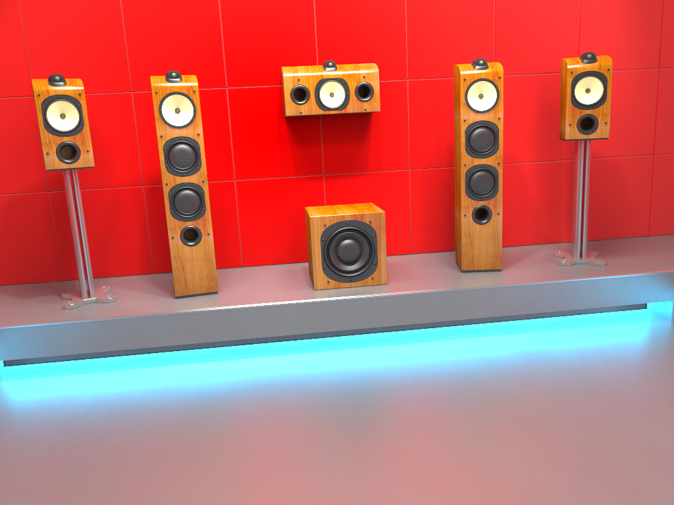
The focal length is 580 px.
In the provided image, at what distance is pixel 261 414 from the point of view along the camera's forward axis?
214 cm

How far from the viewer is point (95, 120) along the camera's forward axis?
3110 millimetres

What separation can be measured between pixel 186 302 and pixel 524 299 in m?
1.58

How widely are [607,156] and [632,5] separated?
853 millimetres

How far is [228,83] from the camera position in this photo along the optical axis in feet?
10.3

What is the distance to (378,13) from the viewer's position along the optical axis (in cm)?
317

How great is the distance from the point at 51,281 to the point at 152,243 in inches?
23.5

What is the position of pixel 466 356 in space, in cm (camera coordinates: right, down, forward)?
(57, 46, 257)

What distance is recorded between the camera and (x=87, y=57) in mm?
3043

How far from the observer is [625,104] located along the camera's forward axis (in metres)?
3.44

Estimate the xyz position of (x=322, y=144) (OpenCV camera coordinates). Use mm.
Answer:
(-83, -605, 3282)

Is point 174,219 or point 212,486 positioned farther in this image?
point 174,219

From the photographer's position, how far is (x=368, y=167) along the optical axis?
3.33 meters

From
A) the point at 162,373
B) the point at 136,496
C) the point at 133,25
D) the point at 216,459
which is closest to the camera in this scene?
the point at 136,496

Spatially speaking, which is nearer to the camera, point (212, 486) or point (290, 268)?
point (212, 486)

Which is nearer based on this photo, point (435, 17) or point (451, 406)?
point (451, 406)

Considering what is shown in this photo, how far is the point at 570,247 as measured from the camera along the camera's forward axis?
135 inches

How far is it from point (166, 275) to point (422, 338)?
4.79 feet

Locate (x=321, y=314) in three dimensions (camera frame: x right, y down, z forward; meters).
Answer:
(-0.07, 0.28, 2.65)

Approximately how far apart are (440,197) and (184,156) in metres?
1.51

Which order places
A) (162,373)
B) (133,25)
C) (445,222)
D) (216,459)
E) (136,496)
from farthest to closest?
(445,222)
(133,25)
(162,373)
(216,459)
(136,496)

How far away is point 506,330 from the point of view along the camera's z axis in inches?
112

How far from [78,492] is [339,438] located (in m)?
0.81
